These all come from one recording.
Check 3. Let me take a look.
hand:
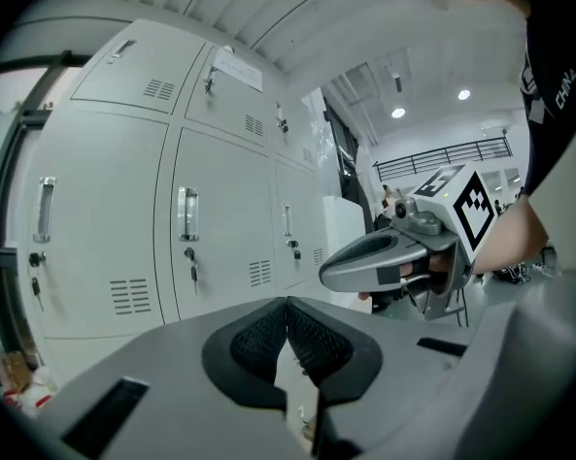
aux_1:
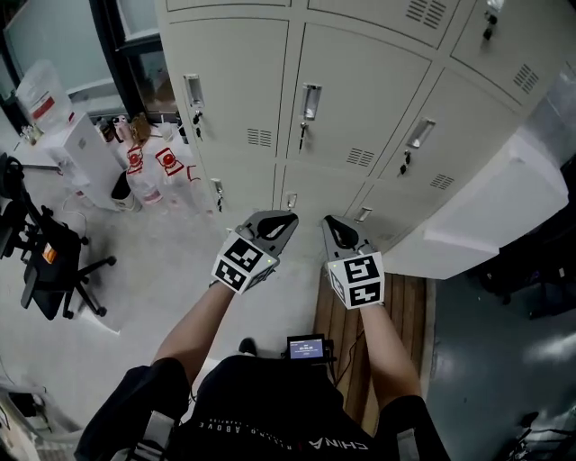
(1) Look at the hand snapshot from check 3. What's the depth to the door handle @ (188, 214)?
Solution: 10 in.
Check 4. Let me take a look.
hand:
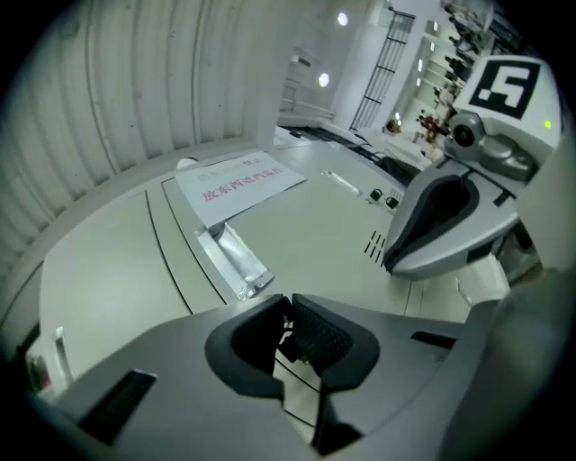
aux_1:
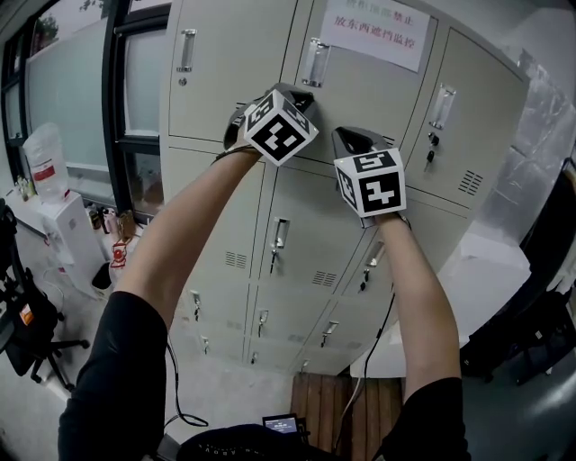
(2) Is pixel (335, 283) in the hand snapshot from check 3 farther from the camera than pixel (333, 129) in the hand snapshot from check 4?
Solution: No.
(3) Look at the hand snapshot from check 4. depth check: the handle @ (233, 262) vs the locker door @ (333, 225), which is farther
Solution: The locker door.
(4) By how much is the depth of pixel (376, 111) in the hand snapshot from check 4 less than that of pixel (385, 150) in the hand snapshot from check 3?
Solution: 47 in.
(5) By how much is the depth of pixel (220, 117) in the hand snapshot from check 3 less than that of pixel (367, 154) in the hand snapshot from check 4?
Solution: 131 in.
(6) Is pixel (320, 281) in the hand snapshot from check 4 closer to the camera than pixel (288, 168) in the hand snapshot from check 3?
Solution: Yes.
